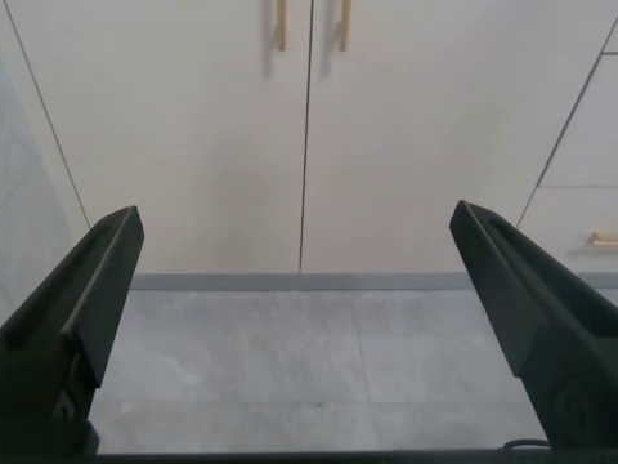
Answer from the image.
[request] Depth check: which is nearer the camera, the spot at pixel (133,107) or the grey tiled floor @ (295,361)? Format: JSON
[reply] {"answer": "spot at pixel (133,107)"}
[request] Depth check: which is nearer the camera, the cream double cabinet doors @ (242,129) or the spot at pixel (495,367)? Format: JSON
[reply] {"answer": "cream double cabinet doors @ (242,129)"}
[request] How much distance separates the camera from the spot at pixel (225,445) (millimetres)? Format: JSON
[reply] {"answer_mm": 729}
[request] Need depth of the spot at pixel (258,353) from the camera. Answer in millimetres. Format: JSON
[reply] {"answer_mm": 881}
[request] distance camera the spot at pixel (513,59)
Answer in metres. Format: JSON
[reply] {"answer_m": 0.625}
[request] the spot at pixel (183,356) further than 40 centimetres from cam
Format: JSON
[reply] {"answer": true}
